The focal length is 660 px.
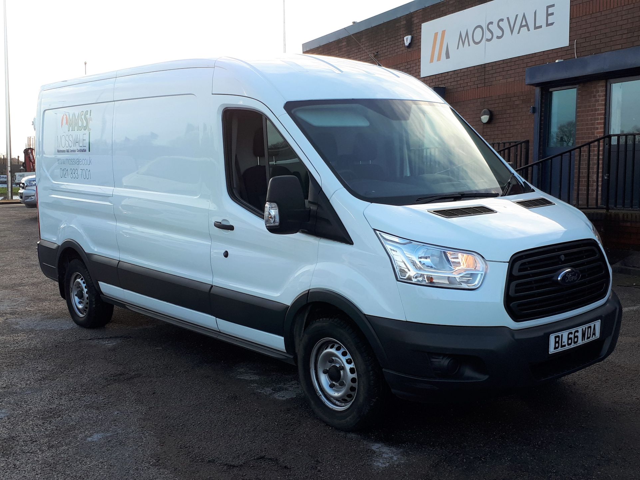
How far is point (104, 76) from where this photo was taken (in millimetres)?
6121

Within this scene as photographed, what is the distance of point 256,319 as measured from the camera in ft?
14.7

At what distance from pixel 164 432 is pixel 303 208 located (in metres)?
1.63

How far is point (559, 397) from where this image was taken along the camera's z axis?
14.8ft

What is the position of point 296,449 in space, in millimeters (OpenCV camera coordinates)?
(-135, 1207, 3791)

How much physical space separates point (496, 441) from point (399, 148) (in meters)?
1.91

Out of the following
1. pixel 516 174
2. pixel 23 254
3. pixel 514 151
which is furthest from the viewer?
pixel 514 151

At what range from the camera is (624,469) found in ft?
11.3

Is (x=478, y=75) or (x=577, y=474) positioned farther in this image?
(x=478, y=75)

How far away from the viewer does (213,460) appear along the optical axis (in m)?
3.67

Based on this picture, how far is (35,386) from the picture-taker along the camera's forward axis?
4.94 metres

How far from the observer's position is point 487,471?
3.46 meters

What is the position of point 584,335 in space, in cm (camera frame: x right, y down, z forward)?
(154, 55, 381)

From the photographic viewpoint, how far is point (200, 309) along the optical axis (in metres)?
4.98

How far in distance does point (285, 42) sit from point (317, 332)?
975 inches

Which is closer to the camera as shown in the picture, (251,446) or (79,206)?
(251,446)

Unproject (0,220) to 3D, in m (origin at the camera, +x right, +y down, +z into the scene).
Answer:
(-9.49, -0.58, 19.48)

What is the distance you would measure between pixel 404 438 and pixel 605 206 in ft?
26.7

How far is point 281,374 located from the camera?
16.7 ft

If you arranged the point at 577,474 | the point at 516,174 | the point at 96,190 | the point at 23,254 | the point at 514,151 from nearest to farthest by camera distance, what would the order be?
the point at 577,474, the point at 516,174, the point at 96,190, the point at 23,254, the point at 514,151

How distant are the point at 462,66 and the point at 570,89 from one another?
126 inches

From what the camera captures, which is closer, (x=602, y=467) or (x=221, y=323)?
(x=602, y=467)

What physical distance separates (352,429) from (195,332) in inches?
89.3
